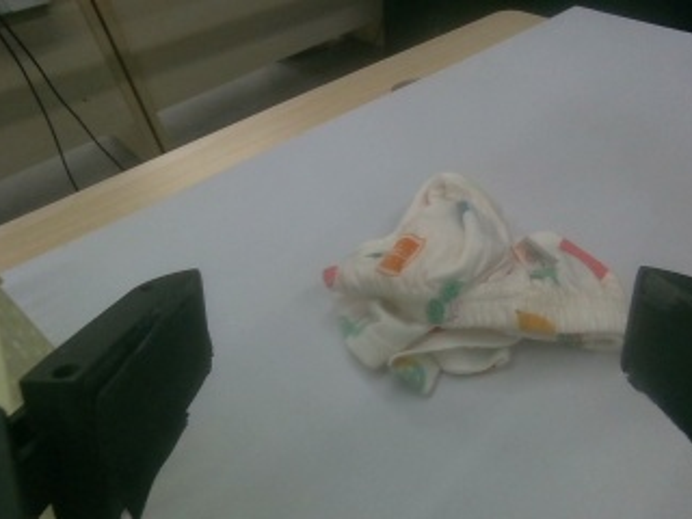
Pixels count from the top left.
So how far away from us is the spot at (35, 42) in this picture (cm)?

About 114.1 cm.

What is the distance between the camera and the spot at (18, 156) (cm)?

About 120.7 cm.

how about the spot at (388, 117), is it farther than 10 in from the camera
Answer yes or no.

Yes.

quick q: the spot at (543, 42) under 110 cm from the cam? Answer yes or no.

Yes.

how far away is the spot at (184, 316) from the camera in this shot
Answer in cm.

About 8.3 cm.

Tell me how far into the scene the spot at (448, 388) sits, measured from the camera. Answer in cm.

About 22.7 cm.

